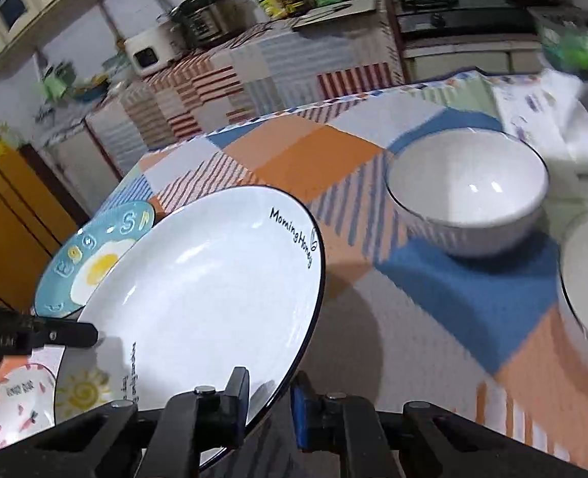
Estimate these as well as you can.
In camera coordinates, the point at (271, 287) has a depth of 181 mm.
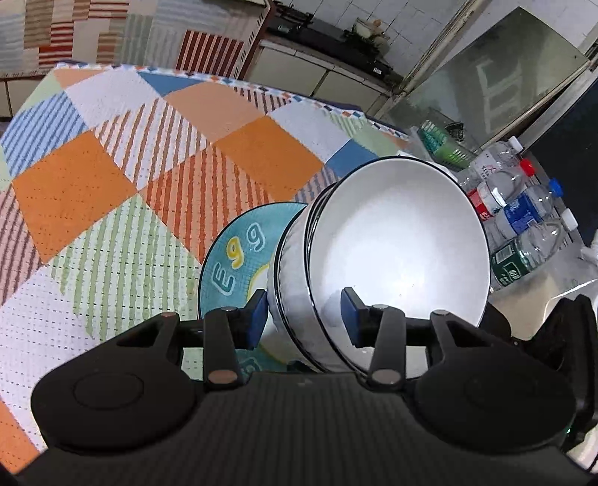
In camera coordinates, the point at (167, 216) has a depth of 252 mm.
